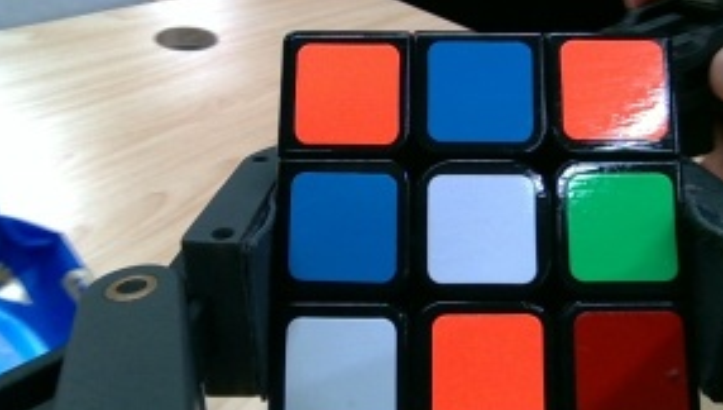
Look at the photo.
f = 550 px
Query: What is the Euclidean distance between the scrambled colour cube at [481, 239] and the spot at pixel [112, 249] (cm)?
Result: 23.5 centimeters.
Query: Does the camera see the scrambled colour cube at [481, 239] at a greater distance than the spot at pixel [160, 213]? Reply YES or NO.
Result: NO.
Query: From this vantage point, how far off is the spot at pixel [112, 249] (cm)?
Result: 27.2 centimeters.
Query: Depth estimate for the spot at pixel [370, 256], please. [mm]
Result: 82 millimeters.
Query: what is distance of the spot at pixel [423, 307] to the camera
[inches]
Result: 3.2 inches.
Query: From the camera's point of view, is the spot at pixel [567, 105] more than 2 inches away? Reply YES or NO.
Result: YES.
